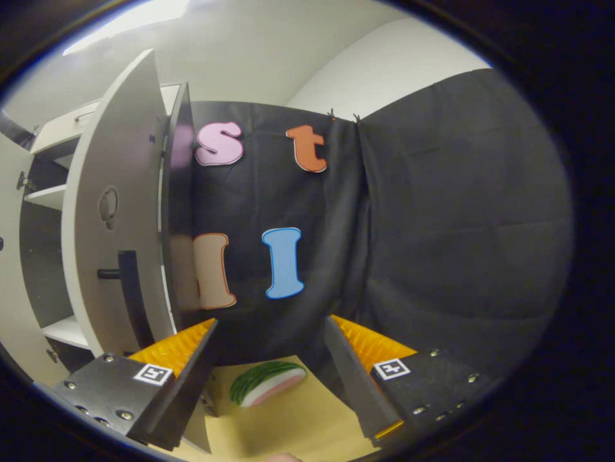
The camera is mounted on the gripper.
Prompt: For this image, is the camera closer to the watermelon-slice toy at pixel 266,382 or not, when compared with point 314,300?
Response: Yep

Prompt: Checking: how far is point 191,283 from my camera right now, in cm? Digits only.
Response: 49.7

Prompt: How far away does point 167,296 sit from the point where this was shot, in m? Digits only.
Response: 0.303

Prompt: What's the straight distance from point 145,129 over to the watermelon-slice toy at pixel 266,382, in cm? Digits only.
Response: 77.8

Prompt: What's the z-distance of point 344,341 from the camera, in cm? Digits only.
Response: 10.8

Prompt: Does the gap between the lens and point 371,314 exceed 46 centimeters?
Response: Yep

